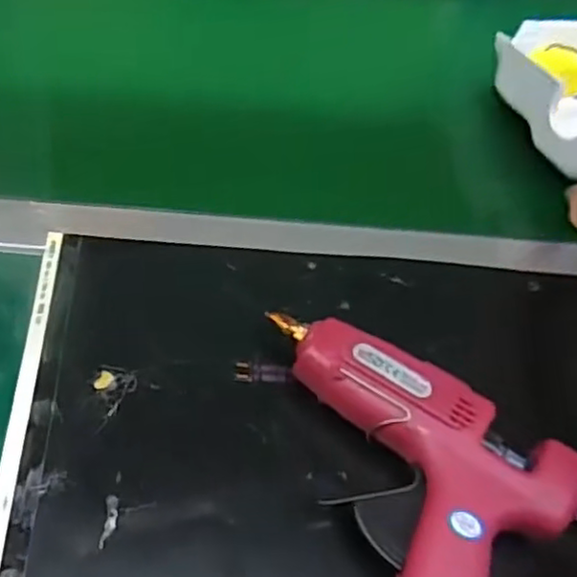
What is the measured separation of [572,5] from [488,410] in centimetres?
65.4

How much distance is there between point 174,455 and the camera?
0.322 m

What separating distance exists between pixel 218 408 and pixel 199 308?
0.065 m

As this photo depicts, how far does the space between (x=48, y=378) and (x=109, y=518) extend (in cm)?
8.4

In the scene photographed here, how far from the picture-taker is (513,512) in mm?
314

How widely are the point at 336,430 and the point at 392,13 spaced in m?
0.848

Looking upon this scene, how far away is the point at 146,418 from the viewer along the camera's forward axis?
331 millimetres

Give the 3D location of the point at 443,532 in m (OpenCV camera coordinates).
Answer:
(0.066, 0.110, 0.302)

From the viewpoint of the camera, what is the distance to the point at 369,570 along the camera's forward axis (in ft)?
1.013

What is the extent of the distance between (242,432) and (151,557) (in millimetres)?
79

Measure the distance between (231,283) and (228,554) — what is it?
15.8 cm

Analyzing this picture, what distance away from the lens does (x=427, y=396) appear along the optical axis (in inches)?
13.21

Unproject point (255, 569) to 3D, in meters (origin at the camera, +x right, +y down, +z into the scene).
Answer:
(-0.017, 0.132, 0.298)

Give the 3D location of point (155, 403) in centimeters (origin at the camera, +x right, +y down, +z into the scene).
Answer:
(-7.2, 6.2, 33.7)

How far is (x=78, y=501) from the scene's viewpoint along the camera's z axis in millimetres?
294

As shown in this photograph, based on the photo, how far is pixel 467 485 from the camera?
0.316m

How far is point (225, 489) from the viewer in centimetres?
31.8

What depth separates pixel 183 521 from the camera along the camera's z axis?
30.4cm

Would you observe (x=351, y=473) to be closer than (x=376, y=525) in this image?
No
